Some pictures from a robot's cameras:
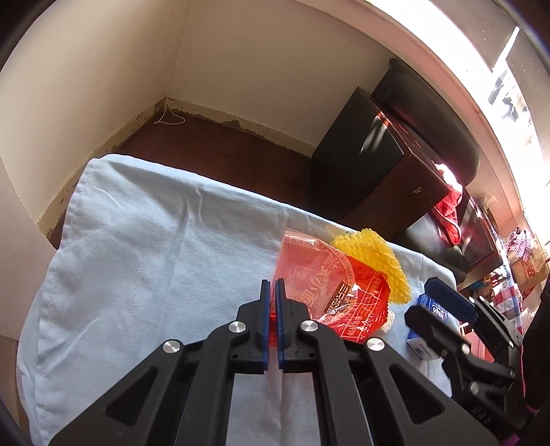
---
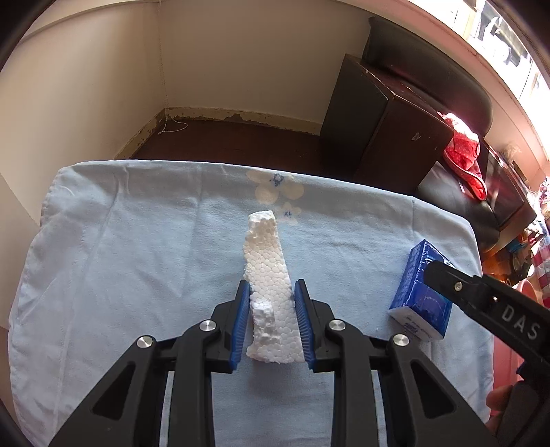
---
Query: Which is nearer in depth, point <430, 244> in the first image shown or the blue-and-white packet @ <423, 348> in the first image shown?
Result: the blue-and-white packet @ <423, 348> in the first image shown
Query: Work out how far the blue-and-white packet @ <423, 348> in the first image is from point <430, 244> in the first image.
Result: approximately 22.7 inches
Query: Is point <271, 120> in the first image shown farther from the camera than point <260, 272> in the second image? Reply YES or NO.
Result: YES
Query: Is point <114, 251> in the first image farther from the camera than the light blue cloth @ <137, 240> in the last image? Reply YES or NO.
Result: NO
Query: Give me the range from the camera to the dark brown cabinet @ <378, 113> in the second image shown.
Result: approximately 13.9 inches
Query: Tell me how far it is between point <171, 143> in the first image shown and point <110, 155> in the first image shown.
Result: approximately 34.6 inches
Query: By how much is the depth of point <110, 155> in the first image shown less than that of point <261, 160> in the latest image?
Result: 31.5 inches
